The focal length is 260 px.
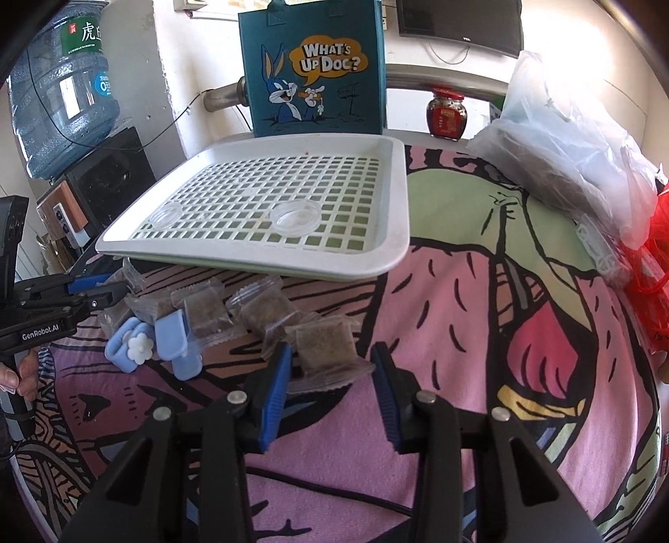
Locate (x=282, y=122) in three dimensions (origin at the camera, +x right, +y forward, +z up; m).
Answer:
(-0.096, 0.420, 0.309)

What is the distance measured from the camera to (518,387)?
0.11 m

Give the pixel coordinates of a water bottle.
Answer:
[63,84]

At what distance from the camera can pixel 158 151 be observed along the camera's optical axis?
44.6 cm

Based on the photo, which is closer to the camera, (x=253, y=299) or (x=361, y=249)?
(x=253, y=299)

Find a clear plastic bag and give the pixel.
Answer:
(573, 138)

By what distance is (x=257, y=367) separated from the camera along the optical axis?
0.445 feet

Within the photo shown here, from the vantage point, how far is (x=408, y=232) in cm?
15.0

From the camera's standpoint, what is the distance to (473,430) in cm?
6.2

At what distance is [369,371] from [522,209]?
25.6 centimetres

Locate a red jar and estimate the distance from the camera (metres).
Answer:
(445,113), 0.367 metres

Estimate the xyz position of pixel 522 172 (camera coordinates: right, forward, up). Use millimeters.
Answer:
(250, 243, 144)

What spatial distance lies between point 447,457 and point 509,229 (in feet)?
0.74

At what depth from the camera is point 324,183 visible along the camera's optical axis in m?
0.26

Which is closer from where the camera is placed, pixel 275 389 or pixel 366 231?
pixel 275 389

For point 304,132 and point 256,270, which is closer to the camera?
point 256,270

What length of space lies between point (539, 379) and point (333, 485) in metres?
0.13

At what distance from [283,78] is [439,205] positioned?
38.1 centimetres

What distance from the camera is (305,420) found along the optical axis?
0.373ft

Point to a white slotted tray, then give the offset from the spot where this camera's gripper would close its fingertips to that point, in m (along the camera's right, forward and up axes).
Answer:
(393, 209), offset (0.041, 0.037, 0.086)

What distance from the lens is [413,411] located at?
7.2cm
